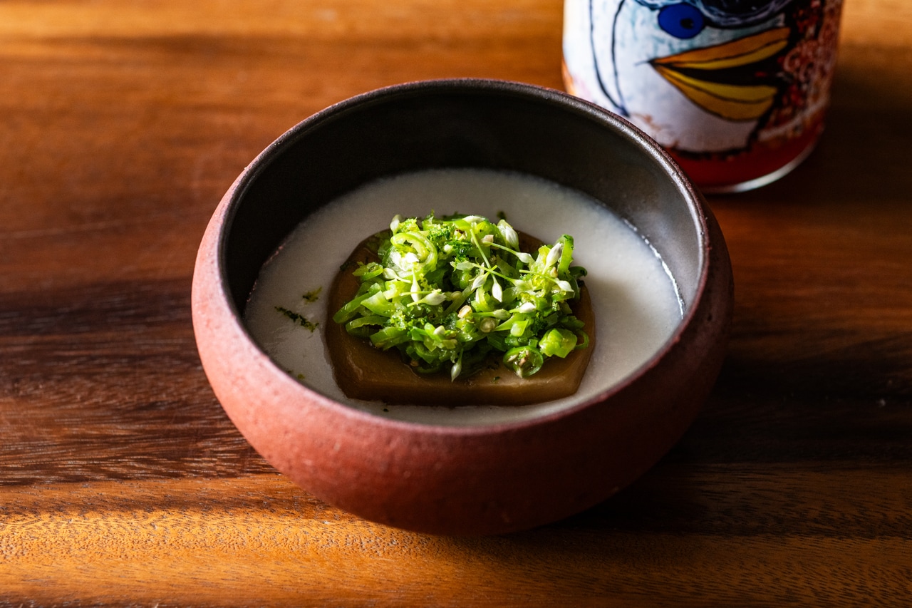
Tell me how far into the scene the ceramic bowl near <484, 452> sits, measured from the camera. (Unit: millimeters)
345
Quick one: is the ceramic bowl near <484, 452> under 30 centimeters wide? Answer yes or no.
Yes
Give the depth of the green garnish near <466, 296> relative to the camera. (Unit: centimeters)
40.1
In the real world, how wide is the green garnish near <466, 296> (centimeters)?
6.4
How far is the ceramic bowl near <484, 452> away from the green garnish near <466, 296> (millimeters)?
69
